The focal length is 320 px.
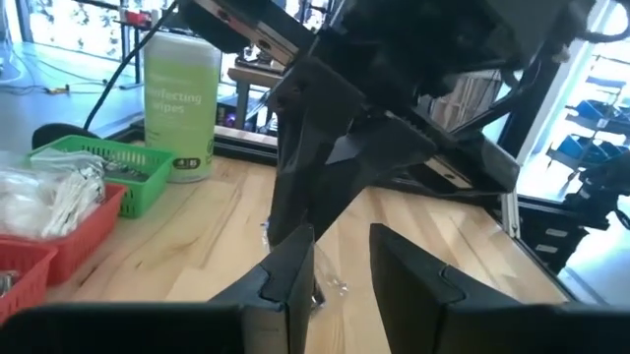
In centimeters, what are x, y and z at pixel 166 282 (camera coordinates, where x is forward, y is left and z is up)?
(32.1, 15.2, -10.4)

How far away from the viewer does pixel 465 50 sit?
0.126 m

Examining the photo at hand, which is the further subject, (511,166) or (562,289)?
(562,289)

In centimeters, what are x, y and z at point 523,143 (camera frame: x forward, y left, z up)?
(61.1, -39.8, 7.2)

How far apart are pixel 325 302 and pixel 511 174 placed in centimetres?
24.1

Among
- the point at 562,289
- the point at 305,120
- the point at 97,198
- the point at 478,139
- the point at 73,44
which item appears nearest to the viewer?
the point at 305,120

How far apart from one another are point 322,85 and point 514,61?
0.232 ft

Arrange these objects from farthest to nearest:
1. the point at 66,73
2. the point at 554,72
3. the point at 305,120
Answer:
1. the point at 66,73
2. the point at 554,72
3. the point at 305,120

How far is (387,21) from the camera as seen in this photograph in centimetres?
13.4

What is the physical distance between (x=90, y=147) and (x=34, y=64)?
15.117ft

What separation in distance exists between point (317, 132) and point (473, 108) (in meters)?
4.482

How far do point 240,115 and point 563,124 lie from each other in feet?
12.577

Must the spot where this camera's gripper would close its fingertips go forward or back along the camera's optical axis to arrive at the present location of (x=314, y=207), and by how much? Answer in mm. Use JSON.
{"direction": "forward", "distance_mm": 31}

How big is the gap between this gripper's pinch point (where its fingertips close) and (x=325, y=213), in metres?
0.033

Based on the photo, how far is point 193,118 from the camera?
472mm

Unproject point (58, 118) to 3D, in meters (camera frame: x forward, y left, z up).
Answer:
(2.776, 2.277, 0.543)

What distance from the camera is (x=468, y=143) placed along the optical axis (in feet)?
0.523

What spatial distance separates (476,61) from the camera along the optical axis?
12.8 cm

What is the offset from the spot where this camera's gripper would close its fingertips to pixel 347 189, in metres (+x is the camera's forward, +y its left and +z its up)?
(0.034, -0.004, 0.015)

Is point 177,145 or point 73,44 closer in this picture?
point 177,145

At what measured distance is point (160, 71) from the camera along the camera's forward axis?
0.434 meters

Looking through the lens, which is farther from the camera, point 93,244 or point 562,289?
point 562,289

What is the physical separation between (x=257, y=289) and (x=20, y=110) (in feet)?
12.419

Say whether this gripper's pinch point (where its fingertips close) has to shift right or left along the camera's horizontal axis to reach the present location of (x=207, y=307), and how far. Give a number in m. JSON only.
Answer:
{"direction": "left", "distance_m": 0.022}

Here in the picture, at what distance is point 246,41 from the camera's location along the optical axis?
0.160 meters

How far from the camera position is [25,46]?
405.0 centimetres

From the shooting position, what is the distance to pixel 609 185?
24.84 inches
